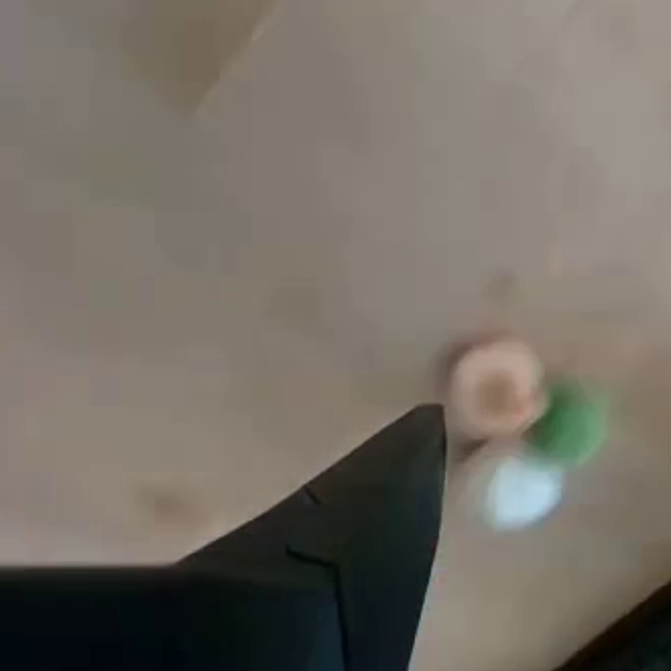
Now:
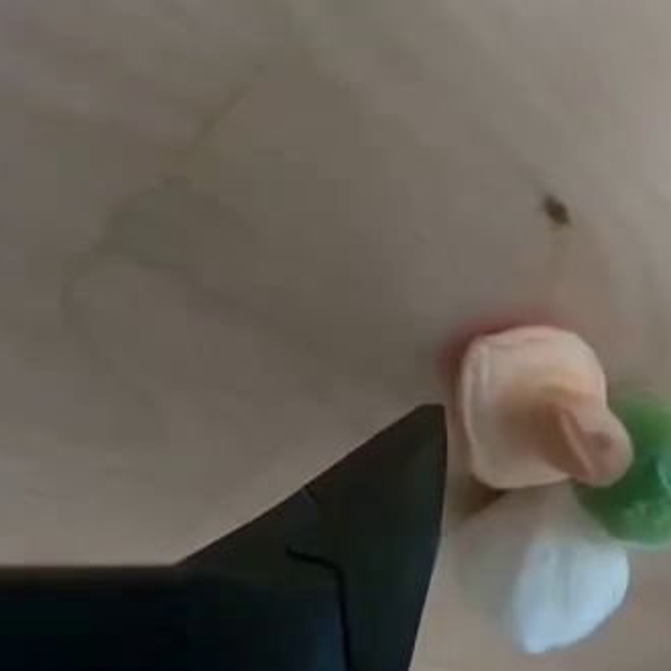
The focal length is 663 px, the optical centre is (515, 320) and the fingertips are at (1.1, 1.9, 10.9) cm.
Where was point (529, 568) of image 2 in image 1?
[500, 480]
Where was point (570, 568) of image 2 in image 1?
[525, 478]
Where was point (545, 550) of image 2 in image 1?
[510, 469]
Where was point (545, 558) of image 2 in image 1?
[510, 473]
